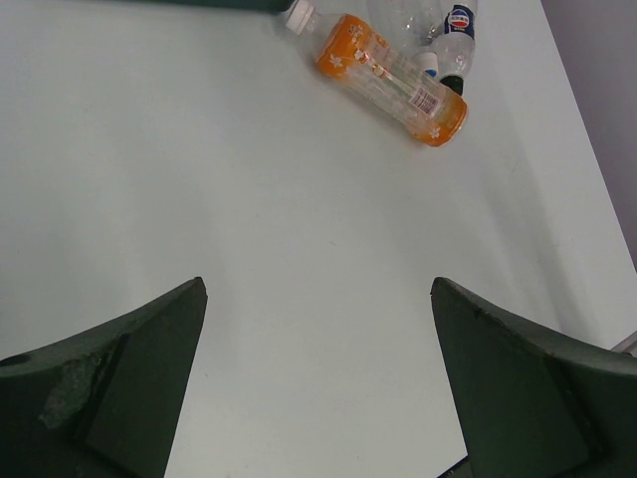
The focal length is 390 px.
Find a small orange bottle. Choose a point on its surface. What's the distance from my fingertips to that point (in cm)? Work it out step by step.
Where the fingertips would meet: at (317, 288), depth ≈ 14.9 cm
Small orange bottle: at (350, 54), depth ≈ 38.4 cm
Ahead = object depth − fingertip depth = 38.4 − 14.9 = 23.5 cm
Right of the fingertips ≈ 3.1 cm
Down from the fingertips ≈ -20.4 cm
Distance = √(ahead² + right² + down²) = √(23.5² + 3.1² + (-20.4)²) = 31.3 cm
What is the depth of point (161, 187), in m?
0.319
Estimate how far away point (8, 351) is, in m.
0.251
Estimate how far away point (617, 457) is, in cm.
6.0
